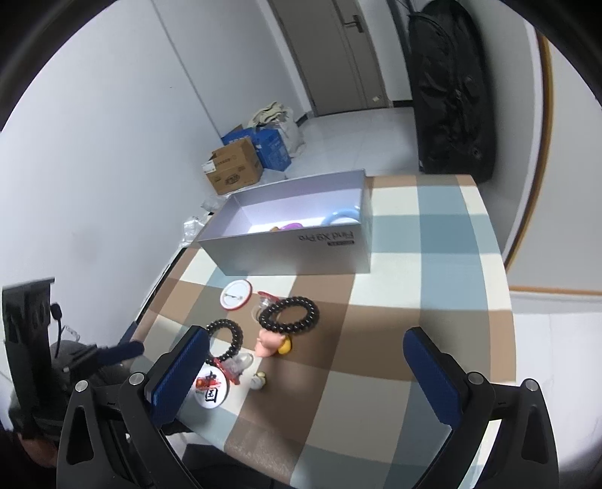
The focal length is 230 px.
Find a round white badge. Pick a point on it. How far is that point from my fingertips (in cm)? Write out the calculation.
Where the fingertips would meet: at (309, 325), depth ≈ 12.9 cm
Round white badge: at (235, 296), depth ≈ 25.5 cm
Forward = object depth − fingertip depth = 25.5 − 12.9 = 12.6 cm
Right of the fingertips ≈ -8.4 cm
Down from the fingertips ≈ 0.3 cm
Total distance = √(forward² + right² + down²) = √(12.6² + (-8.4)² + 0.3²) = 15.1 cm
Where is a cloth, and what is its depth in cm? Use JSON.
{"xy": [341, 413], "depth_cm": 14.2}
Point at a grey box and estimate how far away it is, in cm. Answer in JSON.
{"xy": [237, 238], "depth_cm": 22.5}
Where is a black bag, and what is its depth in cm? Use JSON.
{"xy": [456, 121], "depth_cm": 30.7}
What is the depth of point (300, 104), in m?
2.150
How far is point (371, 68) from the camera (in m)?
1.633
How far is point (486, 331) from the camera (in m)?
0.139
